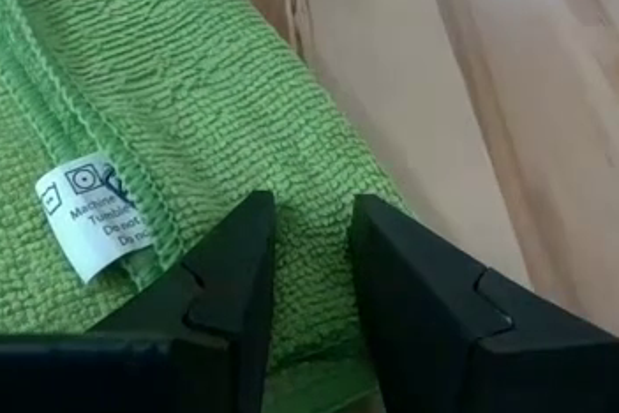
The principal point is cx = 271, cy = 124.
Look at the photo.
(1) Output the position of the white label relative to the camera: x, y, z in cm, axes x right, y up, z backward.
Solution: (-3.2, -1.8, -10.3)
